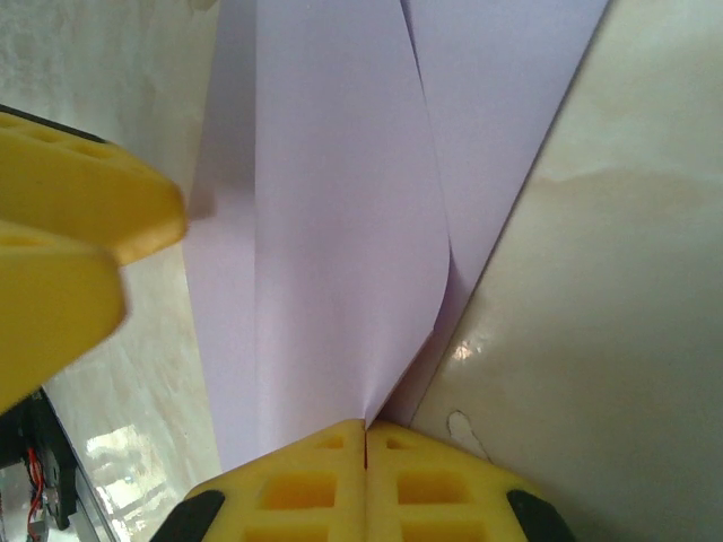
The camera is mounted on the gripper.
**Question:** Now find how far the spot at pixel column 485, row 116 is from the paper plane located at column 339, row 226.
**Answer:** 4 cm

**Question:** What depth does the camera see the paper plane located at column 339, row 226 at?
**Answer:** 9 cm

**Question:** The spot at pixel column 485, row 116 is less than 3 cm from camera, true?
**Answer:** No

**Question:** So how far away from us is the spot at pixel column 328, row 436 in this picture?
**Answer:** 8 cm

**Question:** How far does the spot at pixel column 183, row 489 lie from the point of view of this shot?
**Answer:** 17 cm

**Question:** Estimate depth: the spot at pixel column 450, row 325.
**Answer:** 8 cm

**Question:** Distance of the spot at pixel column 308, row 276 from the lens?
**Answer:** 10 cm

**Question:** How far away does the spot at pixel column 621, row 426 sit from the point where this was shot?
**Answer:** 6 cm

